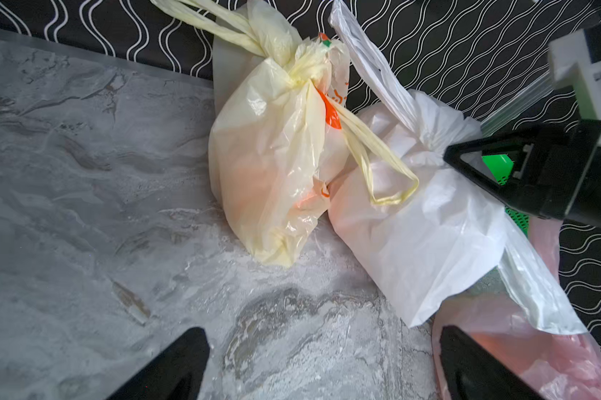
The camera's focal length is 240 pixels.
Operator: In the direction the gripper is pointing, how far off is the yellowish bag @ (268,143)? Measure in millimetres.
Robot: 157 mm or so.
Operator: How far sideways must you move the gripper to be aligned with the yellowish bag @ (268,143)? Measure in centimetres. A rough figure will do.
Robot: Best guess: 5 cm to the left.
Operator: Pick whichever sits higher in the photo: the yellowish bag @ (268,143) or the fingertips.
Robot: The yellowish bag @ (268,143) is higher in the photo.
